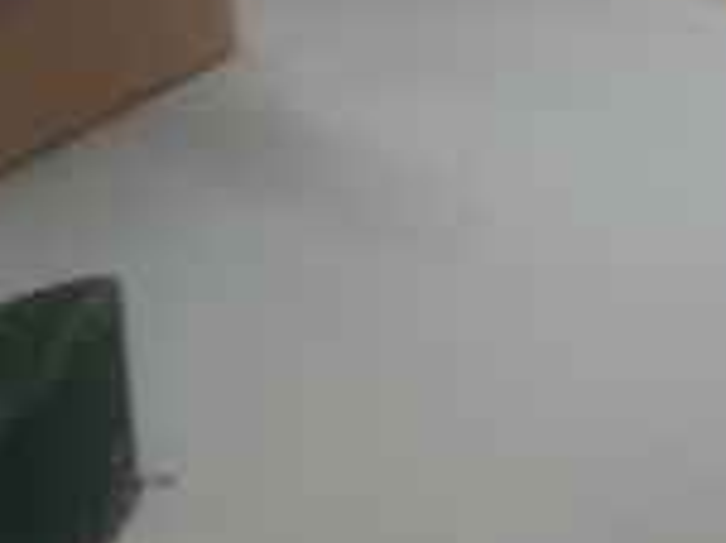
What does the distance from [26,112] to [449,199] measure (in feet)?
0.584

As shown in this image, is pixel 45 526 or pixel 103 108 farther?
pixel 103 108

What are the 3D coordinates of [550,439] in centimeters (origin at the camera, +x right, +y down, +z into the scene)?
(5.4, 4.8, 29.6)

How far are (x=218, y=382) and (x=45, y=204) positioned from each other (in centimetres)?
13.6

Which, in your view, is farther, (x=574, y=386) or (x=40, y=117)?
(x=40, y=117)

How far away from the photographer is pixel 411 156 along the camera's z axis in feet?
1.384

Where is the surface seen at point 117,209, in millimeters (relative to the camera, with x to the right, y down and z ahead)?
(-94, -24, 413)

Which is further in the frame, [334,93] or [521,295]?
[334,93]

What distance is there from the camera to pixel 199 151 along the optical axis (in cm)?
44.1

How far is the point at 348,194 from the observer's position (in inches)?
15.91

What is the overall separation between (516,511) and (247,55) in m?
0.302

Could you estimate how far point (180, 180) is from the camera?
425mm

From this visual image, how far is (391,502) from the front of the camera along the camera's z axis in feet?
0.936

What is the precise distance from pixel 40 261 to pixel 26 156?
2.81 inches

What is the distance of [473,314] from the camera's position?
343mm

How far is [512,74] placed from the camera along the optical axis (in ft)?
1.528

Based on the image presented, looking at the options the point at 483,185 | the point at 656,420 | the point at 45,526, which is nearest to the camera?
the point at 45,526

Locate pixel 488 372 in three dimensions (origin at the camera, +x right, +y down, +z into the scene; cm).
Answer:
(3.9, 3.1, 32.1)

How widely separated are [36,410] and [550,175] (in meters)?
0.343

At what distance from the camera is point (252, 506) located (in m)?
0.290

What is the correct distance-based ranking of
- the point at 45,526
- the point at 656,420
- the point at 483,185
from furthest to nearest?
the point at 483,185 > the point at 656,420 > the point at 45,526

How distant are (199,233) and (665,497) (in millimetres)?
200

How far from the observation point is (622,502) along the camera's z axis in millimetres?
276
